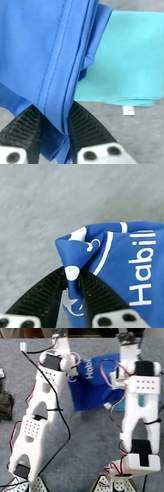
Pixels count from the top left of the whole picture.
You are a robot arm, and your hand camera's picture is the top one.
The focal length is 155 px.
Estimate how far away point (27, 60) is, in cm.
10.5
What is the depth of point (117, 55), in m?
0.243
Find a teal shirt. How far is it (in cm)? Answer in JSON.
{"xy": [129, 54], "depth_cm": 24.0}
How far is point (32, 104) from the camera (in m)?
0.117
